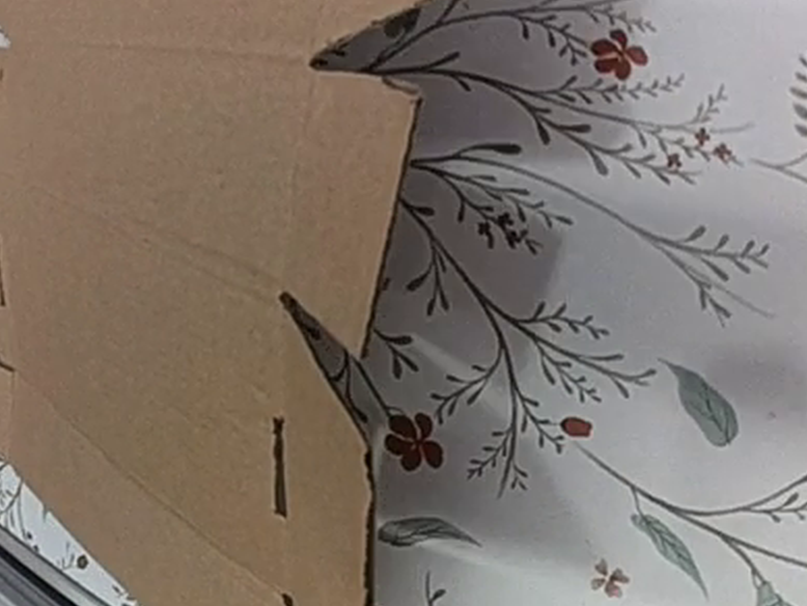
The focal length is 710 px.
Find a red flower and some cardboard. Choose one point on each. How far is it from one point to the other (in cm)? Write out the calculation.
Red flower: at (409, 443), depth ≈ 20.5 cm
Cardboard: at (137, 318), depth ≈ 19.2 cm
Gap across the image ≈ 8.5 cm
Depth gap = 20.5 - 19.2 = 1.3 cm
Total distance = √(gap across the image² + depth gap²) = √(8.5² + 1.3²) = 8.6 cm
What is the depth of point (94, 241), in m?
0.202
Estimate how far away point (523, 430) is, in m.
0.188
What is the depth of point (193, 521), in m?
0.196
